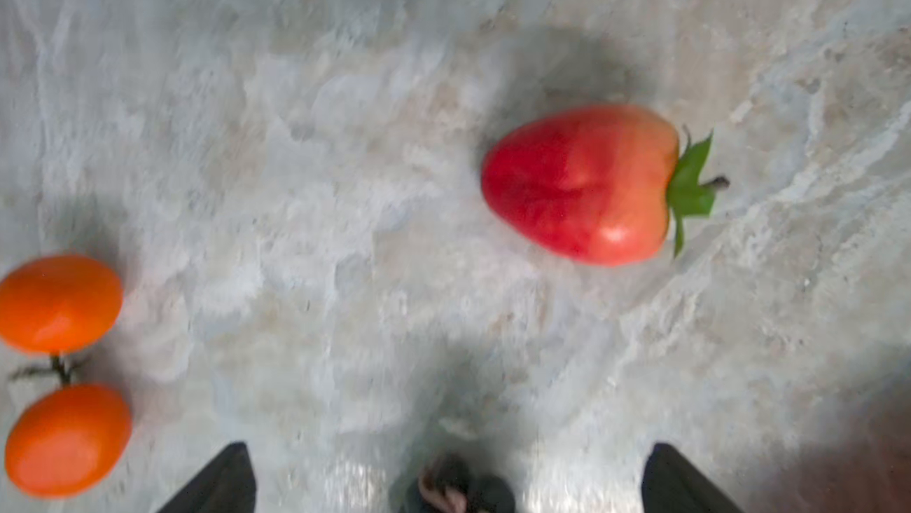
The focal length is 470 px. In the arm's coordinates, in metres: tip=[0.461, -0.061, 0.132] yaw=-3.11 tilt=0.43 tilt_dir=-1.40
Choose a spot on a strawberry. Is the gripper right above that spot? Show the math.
Strawberry: pixel (580, 184)
Spot straight below the gripper: (465, 293)
Offset right in the image ≈ 0.044 m
Offset up in the image ≈ 0.050 m
Image right, in the arm's axes = (cos(yaw), sin(yaw)) = (cos(-3.11), sin(-3.11)) = (-1.000, -0.032)
Image up, in the arm's axes = (-sin(yaw), cos(yaw)) = (0.032, -1.000)
Move = offset right · image right + offset up · image up = 0.044 · (-1.000, -0.032) + 0.050 · (0.032, -1.000) = (-0.042, -0.051) m
Target = tip + move = (0.461, -0.061) + (-0.042, -0.051) = (0.419, -0.112) m
Distance to move = √((-0.042)² + (-0.051)²) = 0.066 m
Lined up (within 0.02 m)? 0.066 ≥ 0.02, so no
